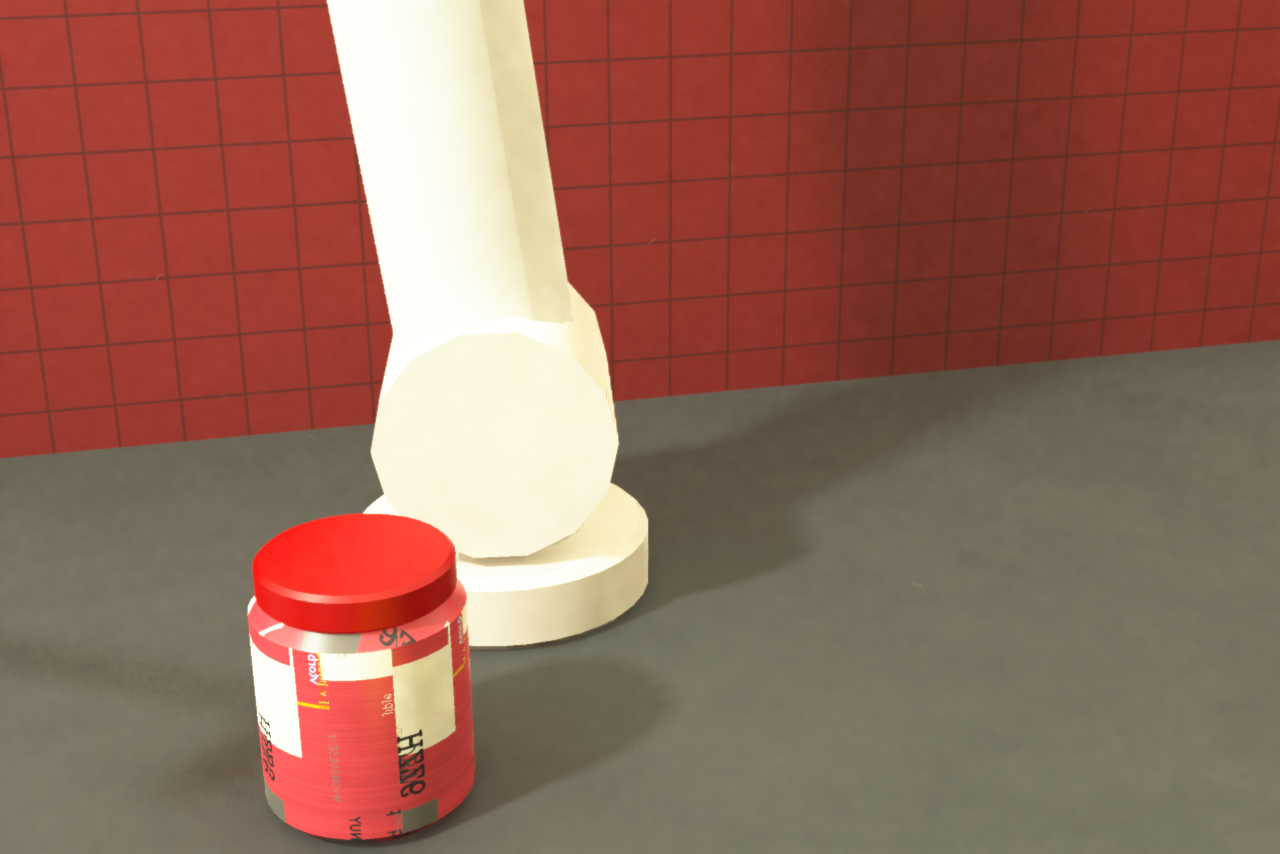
Operator: how far away is the jar seen at (362,677) from the camera in this shot
Robot: 23.9 in
Operator: ok so point (761,328) and point (403,208), which one is further away from the camera in this shot
Robot: point (761,328)
Operator: Measure point (280,673) to point (761,328), straight line.
Robot: 20.6 in
Operator: Is point (399,467) more remote from the camera than point (280,673)?
Robot: yes
Operator: depth of point (389,493)
Robot: 29.6 in
Operator: Distance of point (461,563) from the lens?
Robot: 30.6 in
